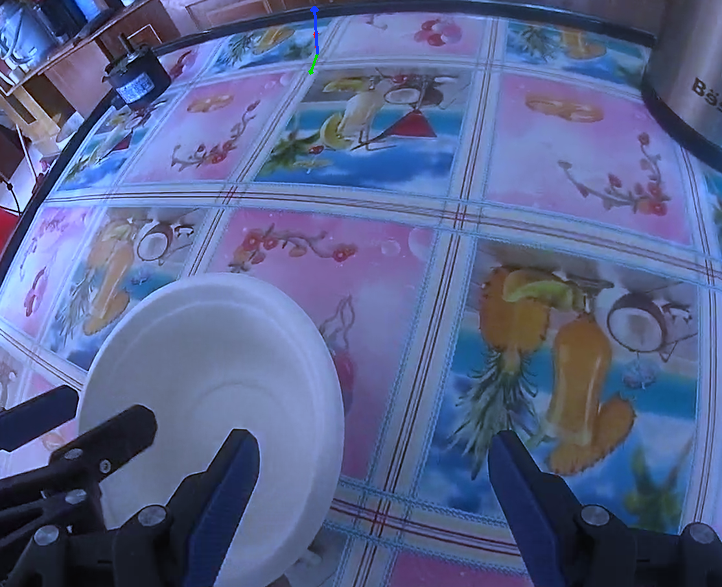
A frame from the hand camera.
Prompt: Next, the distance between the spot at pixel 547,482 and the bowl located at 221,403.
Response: 14.8 cm.

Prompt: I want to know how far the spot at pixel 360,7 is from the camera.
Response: 32.5 cm.

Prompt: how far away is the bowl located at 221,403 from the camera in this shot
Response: 17.7 cm.

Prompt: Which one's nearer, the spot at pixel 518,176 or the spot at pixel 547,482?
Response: The spot at pixel 547,482.

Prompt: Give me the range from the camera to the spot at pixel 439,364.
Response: 16.5 cm.

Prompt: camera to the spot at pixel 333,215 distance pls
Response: 21.4 cm.

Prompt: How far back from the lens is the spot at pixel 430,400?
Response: 15.9 cm.

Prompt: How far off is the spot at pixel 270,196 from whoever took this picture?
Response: 23.2 cm.

